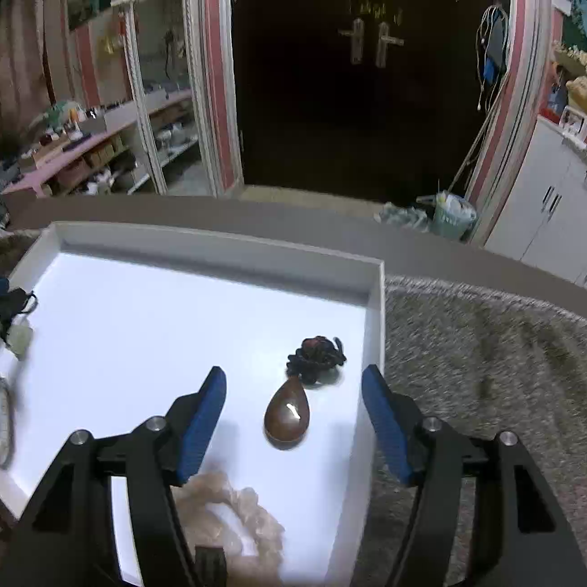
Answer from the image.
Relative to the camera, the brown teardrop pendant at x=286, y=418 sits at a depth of 14.1 cm.
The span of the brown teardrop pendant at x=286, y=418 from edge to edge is 2.4 cm.
